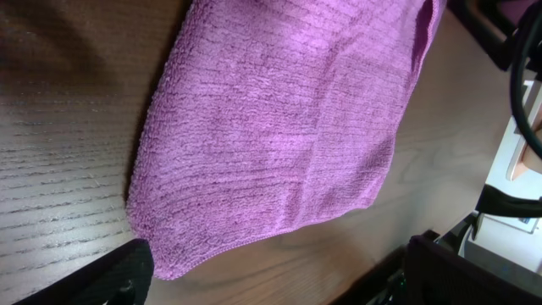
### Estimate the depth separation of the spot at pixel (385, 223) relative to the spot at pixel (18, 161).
30 cm farther.

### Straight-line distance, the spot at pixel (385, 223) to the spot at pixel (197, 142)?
Around 35 cm, point to point.

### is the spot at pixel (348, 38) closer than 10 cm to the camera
nope

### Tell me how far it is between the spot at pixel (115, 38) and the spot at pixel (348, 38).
Best guess: 18 cm.

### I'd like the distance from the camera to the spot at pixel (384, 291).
I'd estimate 42 cm.

